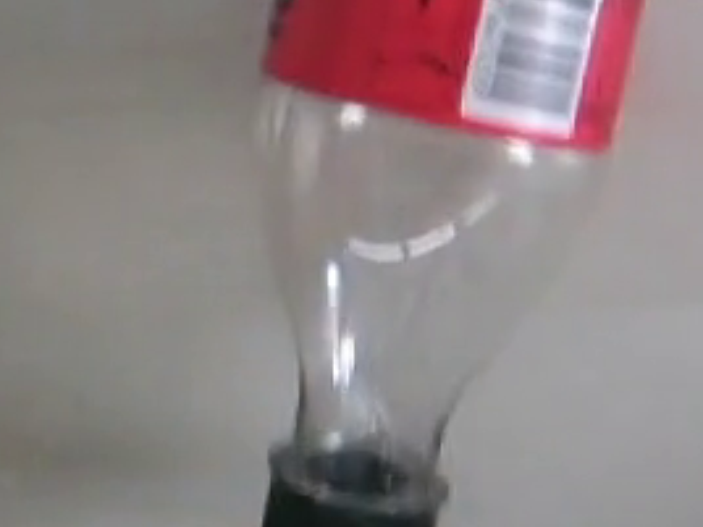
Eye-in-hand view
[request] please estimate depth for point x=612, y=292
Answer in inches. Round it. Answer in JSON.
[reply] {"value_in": 10}
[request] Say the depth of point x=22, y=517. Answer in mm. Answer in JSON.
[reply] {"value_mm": 282}
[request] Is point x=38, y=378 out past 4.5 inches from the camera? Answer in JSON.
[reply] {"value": true}
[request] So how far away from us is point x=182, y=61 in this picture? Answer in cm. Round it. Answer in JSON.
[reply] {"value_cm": 26}
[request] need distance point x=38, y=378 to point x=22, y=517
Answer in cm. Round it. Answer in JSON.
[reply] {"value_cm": 3}
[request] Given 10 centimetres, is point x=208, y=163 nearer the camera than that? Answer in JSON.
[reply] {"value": false}
